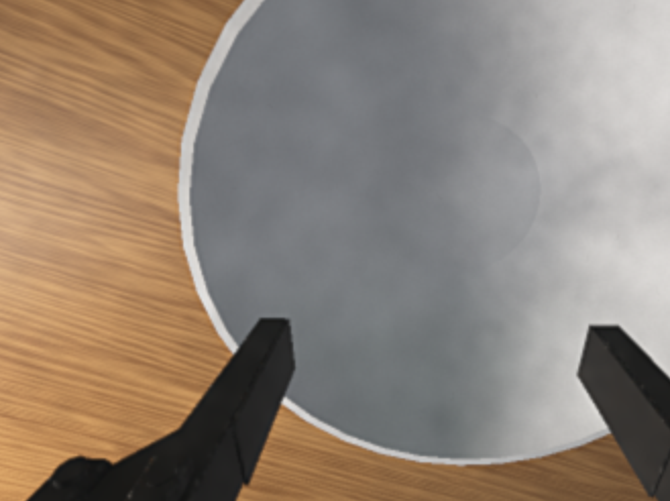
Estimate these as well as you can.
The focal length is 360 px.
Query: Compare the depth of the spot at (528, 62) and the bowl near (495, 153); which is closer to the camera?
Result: the spot at (528, 62)
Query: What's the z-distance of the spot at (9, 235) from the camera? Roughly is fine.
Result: around 20 cm
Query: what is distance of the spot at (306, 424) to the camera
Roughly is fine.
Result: around 22 cm
